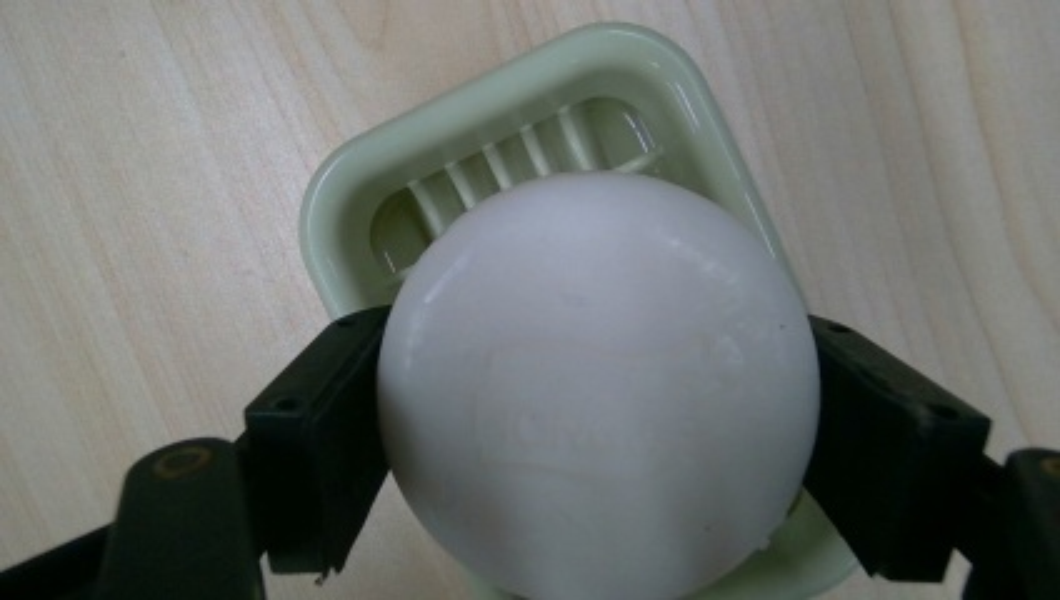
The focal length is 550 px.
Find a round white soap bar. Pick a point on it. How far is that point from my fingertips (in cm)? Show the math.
Where the fingertips would meet: pixel (572, 331), depth ≈ 11.2 cm
Round white soap bar: pixel (598, 361), depth ≈ 6.5 cm
Ahead = object depth - fingertip depth = 6.5 - 11.2 = -4.7 cm
Right of the fingertips ≈ 0.0 cm
Down from the fingertips ≈ 0.1 cm
Distance = √(ahead² + right² + down²) = √((-4.7)² + 0.0² + 0.1²) = 4.7 cm
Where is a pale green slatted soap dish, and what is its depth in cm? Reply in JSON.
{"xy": [598, 106], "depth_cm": 10.8}
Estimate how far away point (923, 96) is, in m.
0.132
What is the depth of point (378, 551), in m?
0.144
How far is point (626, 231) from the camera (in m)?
0.066
